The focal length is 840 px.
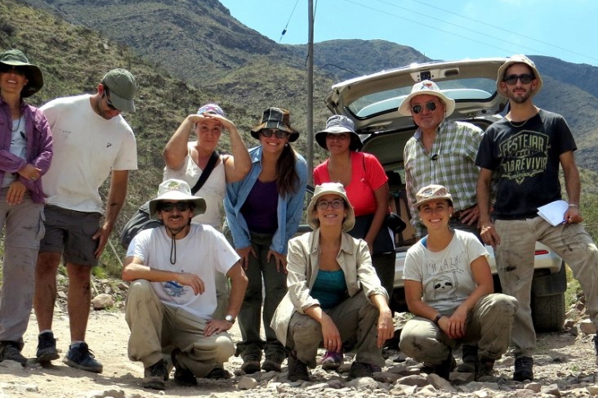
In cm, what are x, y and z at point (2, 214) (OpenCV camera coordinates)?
(-193, 10, 542)

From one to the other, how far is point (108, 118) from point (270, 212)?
1.39 m

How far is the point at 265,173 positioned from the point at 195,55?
72.9 meters

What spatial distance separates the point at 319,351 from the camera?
732cm

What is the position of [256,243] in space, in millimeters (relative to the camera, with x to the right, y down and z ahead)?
(-321, 337, 6373)

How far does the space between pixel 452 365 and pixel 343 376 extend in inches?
29.4

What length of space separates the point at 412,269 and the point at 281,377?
3.75 feet

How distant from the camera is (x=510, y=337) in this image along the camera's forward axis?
213 inches

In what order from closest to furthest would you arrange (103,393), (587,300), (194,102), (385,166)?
(103,393) → (587,300) → (385,166) → (194,102)

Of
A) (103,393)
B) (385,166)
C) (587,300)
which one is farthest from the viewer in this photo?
(385,166)

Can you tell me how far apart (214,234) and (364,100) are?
8.15ft

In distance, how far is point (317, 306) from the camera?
211 inches

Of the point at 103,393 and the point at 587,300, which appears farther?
the point at 587,300

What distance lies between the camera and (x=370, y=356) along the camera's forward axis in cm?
548

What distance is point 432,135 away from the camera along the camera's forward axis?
20.6 ft

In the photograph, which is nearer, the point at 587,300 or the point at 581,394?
the point at 581,394

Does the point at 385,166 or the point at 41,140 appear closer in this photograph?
the point at 41,140

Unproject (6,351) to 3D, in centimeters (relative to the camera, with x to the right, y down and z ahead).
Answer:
(-189, 99, 535)

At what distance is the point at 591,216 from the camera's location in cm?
1391

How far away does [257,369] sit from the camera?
6052 mm

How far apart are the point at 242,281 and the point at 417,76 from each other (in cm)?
264

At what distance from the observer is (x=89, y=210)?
5.80 metres

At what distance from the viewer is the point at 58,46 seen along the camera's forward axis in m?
35.7
